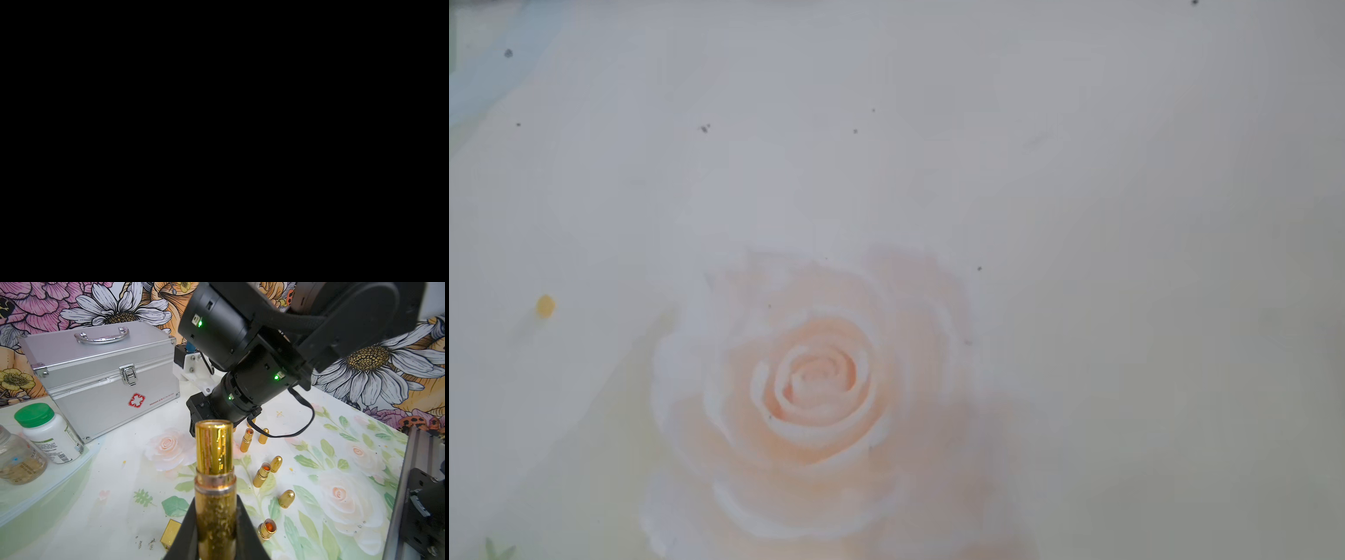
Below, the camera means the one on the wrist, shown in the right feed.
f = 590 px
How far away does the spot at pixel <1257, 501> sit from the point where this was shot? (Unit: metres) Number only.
0.139
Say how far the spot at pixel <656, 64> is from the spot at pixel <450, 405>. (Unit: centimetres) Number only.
11.7
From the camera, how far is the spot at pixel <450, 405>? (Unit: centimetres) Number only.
18.0
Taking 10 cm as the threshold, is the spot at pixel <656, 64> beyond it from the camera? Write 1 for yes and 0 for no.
1
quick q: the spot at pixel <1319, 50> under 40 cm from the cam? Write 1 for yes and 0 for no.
1
